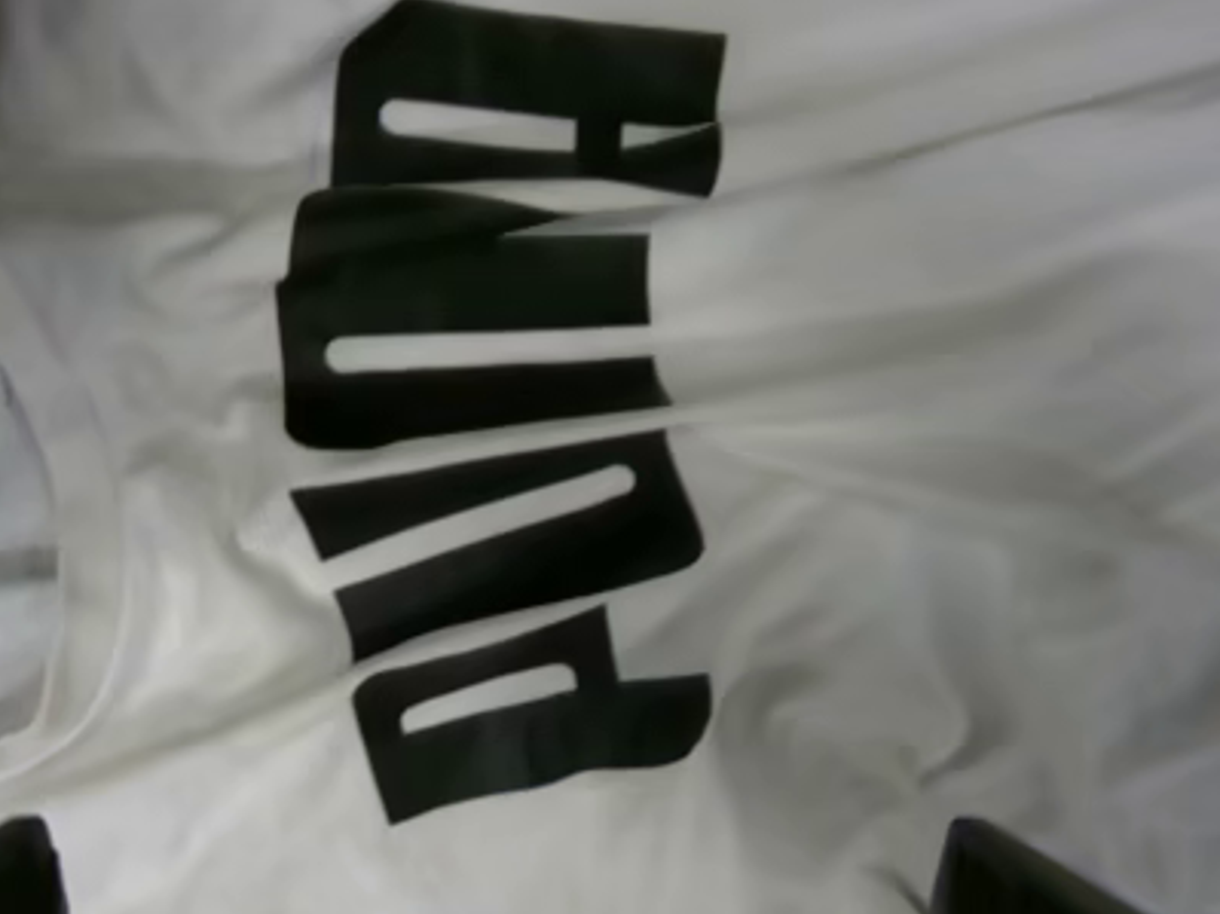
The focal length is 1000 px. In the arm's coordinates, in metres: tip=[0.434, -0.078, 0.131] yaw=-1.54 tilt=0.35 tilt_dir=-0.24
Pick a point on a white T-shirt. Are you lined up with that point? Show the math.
White T-shirt: pixel (753, 408)
Spot straight below the gripper: (443, 588)
Offset right in the image ≈ 0.073 m
Offset up in the image ≈ 0.043 m
Image right, in the arm's axes = (cos(yaw), sin(yaw)) = (cos(-1.54), sin(-1.54)) = (0.031, -1.000)
Image up, in the arm's axes = (-sin(yaw), cos(yaw)) = (1.000, 0.031)
Move = offset right × image right + offset up × image up = 0.073 × (0.031, -1.000) + 0.043 × (1.000, 0.031) = (0.045, -0.072) m
Target = tip + move = (0.434, -0.078) + (0.045, -0.072) = (0.479, -0.150) m
Length of the move = √(0.045² + (-0.072)²) = 0.085 m
Lined up (within 0.02 m)? 0.085 ≥ 0.02, so no
